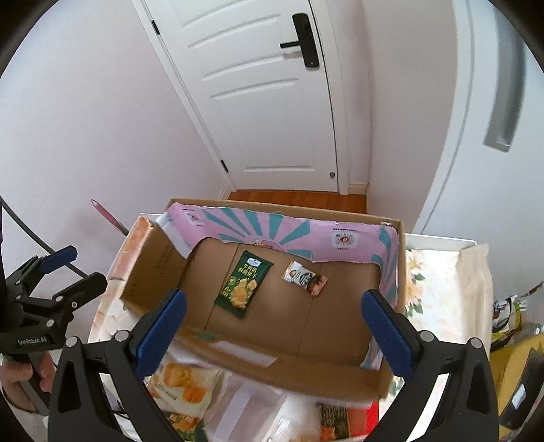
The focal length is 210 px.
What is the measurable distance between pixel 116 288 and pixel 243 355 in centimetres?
36.2

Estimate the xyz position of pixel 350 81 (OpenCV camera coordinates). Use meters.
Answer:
(0.340, -0.655, 0.688)

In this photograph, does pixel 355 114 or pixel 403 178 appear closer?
pixel 403 178

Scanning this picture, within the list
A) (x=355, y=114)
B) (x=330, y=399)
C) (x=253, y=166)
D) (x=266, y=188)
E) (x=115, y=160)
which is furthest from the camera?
(x=266, y=188)

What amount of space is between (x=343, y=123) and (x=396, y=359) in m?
1.051

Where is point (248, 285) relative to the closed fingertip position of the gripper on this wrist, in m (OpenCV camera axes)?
(-0.034, 0.037, 0.153)

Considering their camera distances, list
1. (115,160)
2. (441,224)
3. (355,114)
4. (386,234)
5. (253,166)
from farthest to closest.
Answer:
(253,166) → (355,114) → (115,160) → (441,224) → (386,234)

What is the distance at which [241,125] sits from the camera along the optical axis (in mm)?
1057

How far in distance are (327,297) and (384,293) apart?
7.8 cm

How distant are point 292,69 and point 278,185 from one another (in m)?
0.799

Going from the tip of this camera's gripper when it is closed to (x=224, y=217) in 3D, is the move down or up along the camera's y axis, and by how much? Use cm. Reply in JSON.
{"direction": "up", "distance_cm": 5.6}

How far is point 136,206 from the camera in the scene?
83.5 centimetres

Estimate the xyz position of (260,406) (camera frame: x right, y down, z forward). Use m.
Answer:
(-0.012, 0.193, 0.172)

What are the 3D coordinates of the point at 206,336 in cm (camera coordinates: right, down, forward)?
(-7.5, 12.0, 21.0)

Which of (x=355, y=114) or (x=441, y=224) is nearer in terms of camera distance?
(x=441, y=224)

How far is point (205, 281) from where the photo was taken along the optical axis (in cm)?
31.0

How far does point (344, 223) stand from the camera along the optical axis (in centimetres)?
20.5

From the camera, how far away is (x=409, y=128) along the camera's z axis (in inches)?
10.20

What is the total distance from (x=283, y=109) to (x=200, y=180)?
0.669 m

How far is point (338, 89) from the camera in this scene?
0.737 m

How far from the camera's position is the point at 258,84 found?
820 millimetres

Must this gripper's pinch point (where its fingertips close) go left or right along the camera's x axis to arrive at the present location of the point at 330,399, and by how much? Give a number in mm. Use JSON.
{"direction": "right", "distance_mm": 43}

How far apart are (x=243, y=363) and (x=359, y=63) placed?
1006mm

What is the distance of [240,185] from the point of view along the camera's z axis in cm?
150.9

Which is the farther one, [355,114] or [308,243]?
[355,114]

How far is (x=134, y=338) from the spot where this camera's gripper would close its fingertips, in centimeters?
8.8

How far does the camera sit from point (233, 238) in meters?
0.314
